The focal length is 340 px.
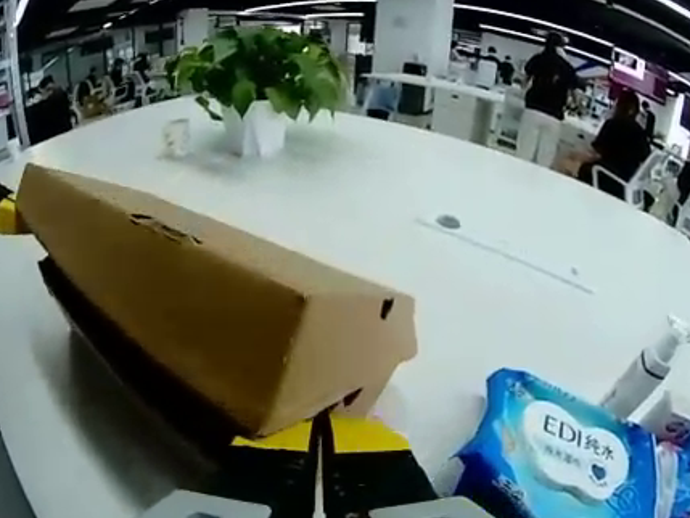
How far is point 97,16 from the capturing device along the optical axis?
352.8 cm

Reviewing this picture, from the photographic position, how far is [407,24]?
14.394ft

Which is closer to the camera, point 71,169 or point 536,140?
point 71,169

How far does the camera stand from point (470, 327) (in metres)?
0.328

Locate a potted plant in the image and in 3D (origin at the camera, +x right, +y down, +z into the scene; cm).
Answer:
(258,81), at (-15.9, -33.7, 56.6)

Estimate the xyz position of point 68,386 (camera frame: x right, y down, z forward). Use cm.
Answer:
(-24.2, 11.6, 21.2)

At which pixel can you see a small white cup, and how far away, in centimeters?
(177, 135), 67.7 centimeters

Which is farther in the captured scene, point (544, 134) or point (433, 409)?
point (544, 134)

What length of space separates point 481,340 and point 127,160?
2.730 feet

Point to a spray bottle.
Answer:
(648, 367)

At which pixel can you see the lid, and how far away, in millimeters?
[209, 300], 95 millimeters

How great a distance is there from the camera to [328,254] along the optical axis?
0.414 metres

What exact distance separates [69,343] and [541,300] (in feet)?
1.740

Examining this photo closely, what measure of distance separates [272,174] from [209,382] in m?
0.577

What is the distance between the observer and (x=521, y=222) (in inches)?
21.19

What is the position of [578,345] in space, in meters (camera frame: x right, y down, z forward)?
(0.263, 0.096, 0.308)

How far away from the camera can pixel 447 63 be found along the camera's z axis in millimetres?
4837

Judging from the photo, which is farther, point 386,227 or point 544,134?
point 544,134

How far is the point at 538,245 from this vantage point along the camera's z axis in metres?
0.478

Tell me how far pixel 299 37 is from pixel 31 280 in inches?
25.55

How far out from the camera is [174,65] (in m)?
0.546
